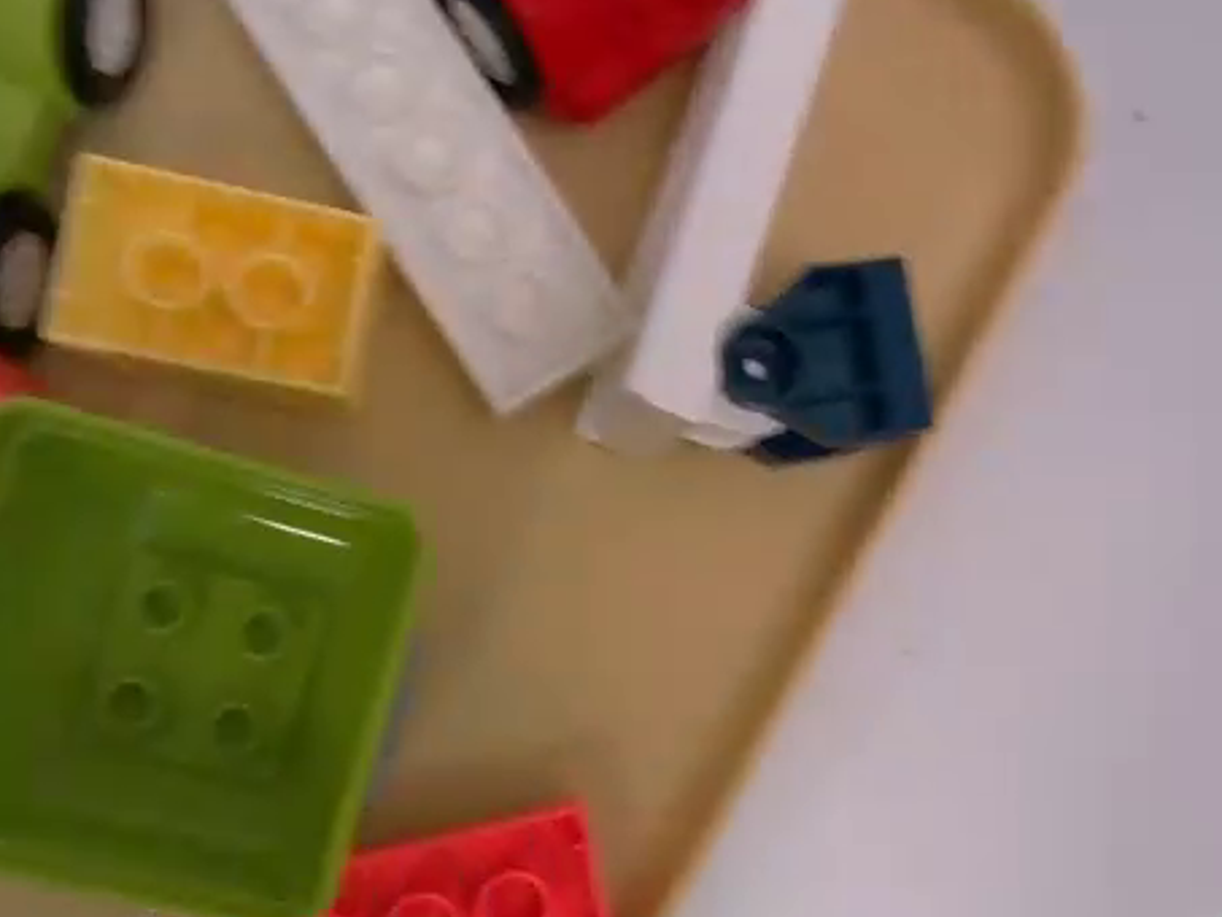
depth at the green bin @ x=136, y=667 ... 15.9 cm
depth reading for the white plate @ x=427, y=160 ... 19.2 cm
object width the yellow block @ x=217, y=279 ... 3.3 cm
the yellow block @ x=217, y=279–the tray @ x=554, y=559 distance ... 7.6 cm
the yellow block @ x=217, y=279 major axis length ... 5.0 cm
